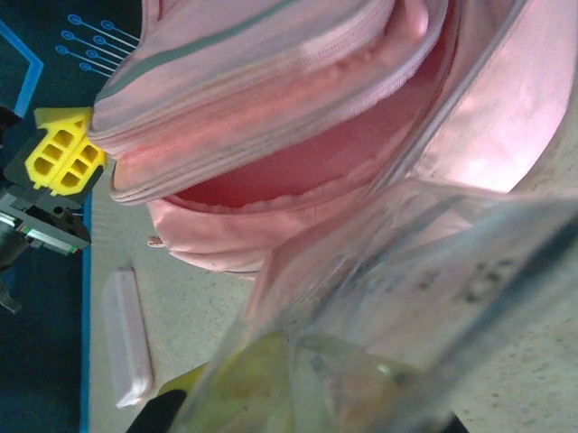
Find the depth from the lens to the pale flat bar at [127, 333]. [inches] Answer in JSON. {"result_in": 20.1}
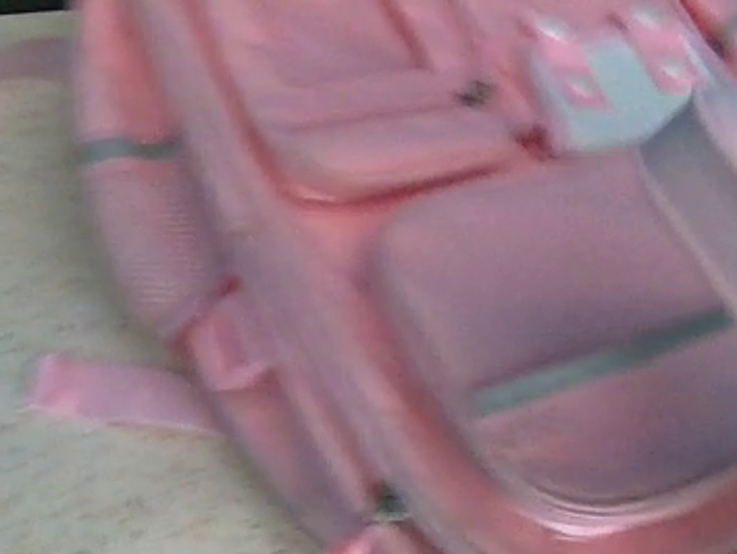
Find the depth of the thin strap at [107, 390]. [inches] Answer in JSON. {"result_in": 13.3}
